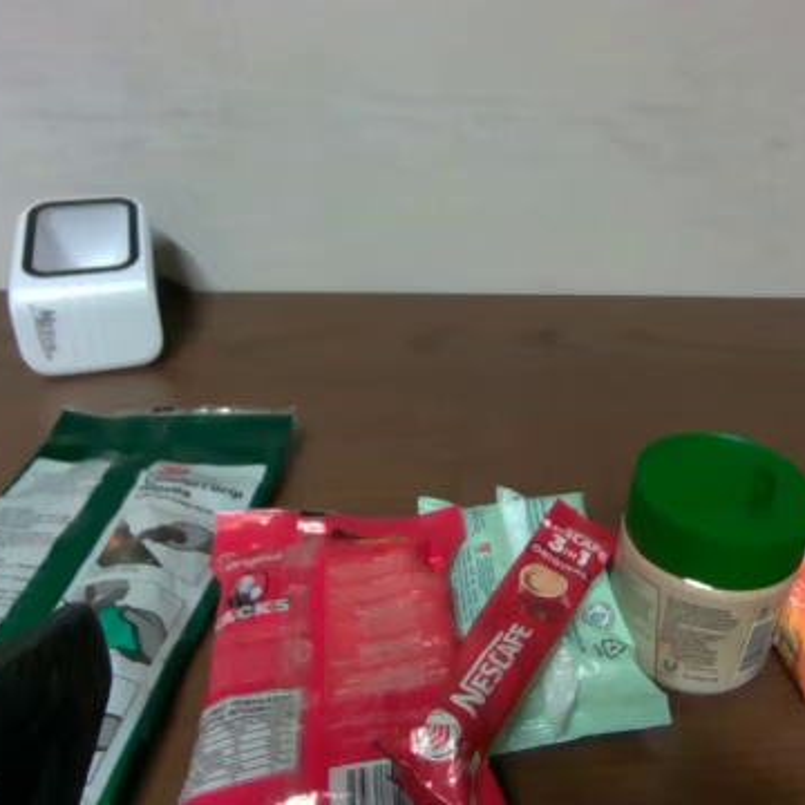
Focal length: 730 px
axial distance tip to the red packet seen at x=300, y=649: 127 mm
sideways alignment to the red packet seen at x=300, y=649: left by 58 mm
